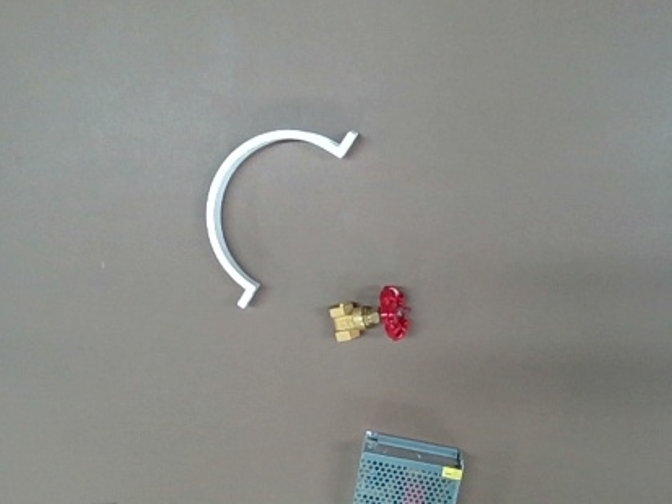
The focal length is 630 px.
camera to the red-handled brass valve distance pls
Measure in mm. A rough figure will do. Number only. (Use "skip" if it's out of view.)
607
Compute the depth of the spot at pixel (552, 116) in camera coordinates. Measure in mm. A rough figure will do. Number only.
591
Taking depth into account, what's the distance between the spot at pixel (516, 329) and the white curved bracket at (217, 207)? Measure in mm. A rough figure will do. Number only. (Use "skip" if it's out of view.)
316
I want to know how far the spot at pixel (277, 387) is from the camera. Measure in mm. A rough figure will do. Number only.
646
